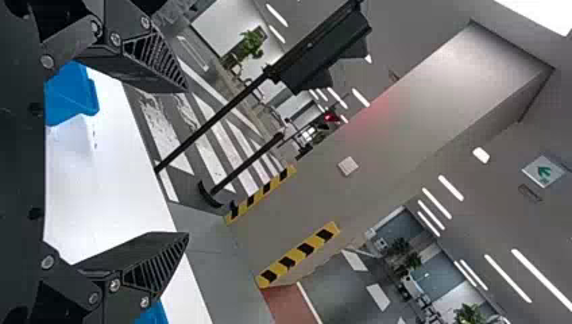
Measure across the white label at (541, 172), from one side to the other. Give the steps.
Physical span ≈ 23.1 cm
Edges: (534, 180), (552, 162)
Apparent span = √((552 - 534)² + (180 - 162)²) = 25 px
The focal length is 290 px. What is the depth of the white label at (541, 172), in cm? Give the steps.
Distance = focal length · physical span / apparent span = 290 · 23.1 / 25 = 268.0 cm
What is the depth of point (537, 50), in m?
2.037
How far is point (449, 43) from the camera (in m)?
2.396
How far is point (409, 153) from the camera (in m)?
2.224
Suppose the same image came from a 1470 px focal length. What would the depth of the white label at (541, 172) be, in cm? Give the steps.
Distance = focal length · physical span / apparent span = 1470 · 23.1 / 25 = 1358.3 cm
